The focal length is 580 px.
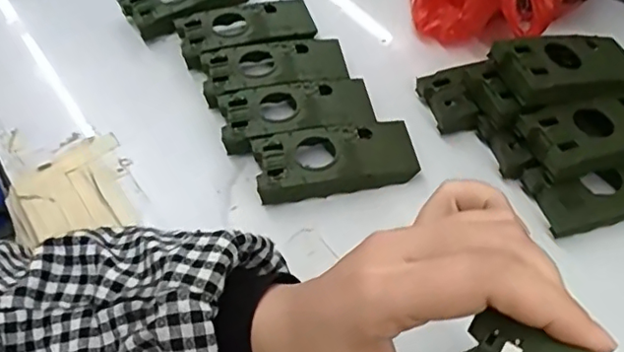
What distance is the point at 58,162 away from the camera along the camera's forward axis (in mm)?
418

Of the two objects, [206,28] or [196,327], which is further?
[206,28]

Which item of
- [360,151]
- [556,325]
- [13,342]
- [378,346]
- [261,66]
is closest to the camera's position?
[556,325]

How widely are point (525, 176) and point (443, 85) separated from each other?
0.295 feet

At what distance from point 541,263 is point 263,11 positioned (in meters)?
0.348

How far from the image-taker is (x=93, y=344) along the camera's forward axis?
26.1 cm

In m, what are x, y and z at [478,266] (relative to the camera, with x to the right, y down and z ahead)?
(0.053, 0.029, 0.180)

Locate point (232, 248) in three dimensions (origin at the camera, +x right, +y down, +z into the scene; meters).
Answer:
(-0.035, 0.032, 0.255)

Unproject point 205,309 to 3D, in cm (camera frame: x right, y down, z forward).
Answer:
(-4.2, 5.3, 23.0)

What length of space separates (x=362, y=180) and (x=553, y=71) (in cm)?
13.5

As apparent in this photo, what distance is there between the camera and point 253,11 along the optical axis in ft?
1.559

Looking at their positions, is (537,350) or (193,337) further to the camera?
(193,337)

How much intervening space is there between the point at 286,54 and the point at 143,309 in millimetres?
253

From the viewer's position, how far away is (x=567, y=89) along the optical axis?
1.151 feet

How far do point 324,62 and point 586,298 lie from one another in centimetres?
24.1

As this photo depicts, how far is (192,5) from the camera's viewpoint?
0.487 metres

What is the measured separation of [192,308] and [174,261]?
0.026m

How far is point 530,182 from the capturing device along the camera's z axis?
35.7 cm

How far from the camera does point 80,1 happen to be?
834 millimetres

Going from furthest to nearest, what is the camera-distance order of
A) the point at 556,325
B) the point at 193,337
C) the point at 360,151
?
1. the point at 360,151
2. the point at 193,337
3. the point at 556,325

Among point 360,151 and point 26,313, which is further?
point 360,151

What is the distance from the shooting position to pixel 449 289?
179 mm

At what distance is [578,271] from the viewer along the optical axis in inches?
13.05
